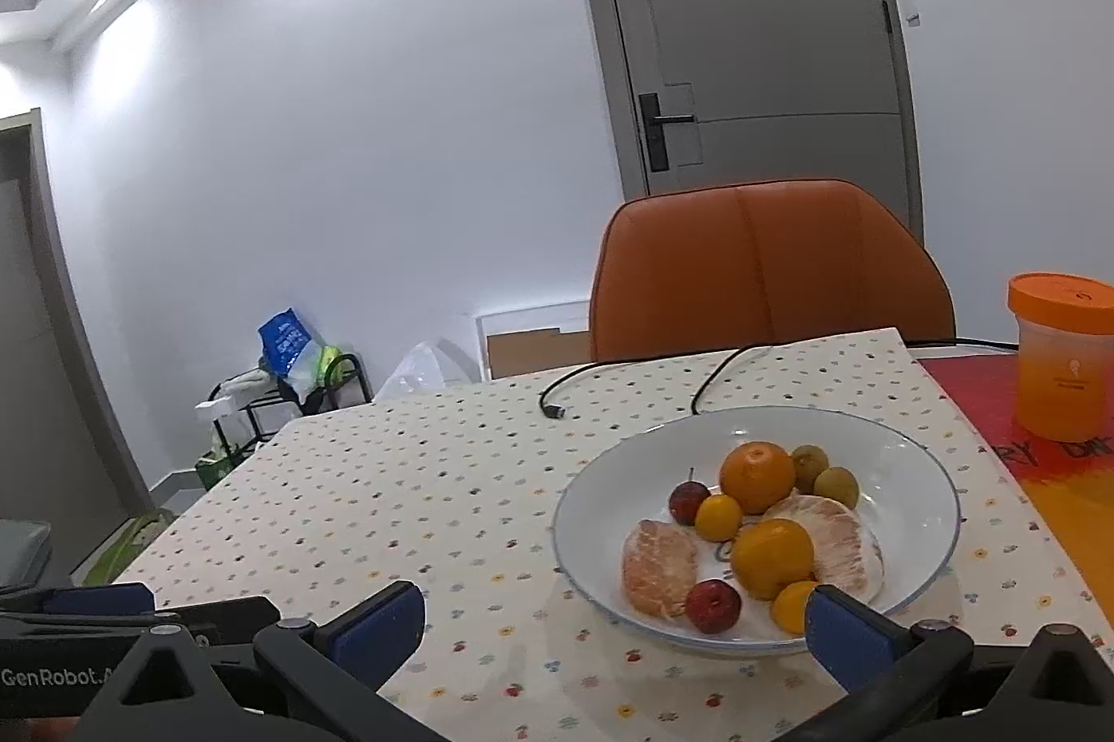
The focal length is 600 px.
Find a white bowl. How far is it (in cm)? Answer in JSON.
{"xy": [911, 510], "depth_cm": 28.2}
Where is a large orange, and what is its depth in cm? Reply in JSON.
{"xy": [756, 474], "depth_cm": 31.9}
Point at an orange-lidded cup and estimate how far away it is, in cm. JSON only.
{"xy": [1071, 319], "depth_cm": 30.2}
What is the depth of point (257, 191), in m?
1.699
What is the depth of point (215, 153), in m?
1.635
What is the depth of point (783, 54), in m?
1.371
